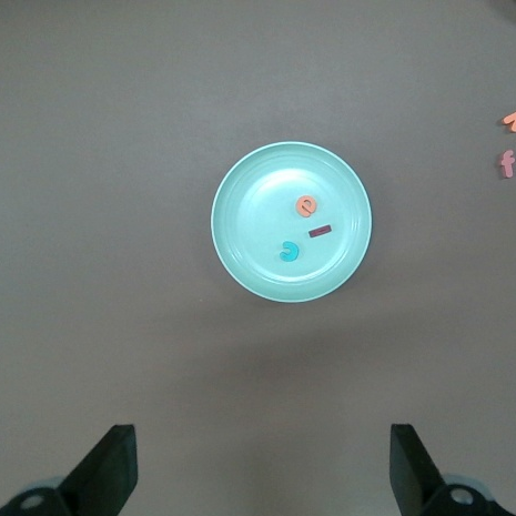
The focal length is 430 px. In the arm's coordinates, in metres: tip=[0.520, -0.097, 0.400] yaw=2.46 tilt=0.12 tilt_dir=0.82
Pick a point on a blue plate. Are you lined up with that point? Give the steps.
Blue plate: at (264, 219)
Going straight down, the gripper lands at: (286, 254)
Offset right in the picture ≈ -0.027 m
Offset up in the picture ≈ 0.045 m
Picture right, in the arm's axes = (cos(yaw), sin(yaw)) = (cos(2.46), sin(2.46)) = (-0.777, 0.630)
Picture up, in the arm's axes = (-sin(yaw), cos(yaw)) = (-0.630, -0.777)
Move = offset right * picture right + offset up * picture up = -0.027 * (-0.777, 0.630) + 0.045 * (-0.630, -0.777) = (-0.007, -0.052) m
Goal = tip + move = (0.520, -0.097) + (-0.007, -0.052) = (0.513, -0.149) m
Distance to move = sqrt((-0.007)^2 + (-0.052)^2) = 0.052 m
Lined up (within 0.02 m)? 0.052 >= 0.02, so no
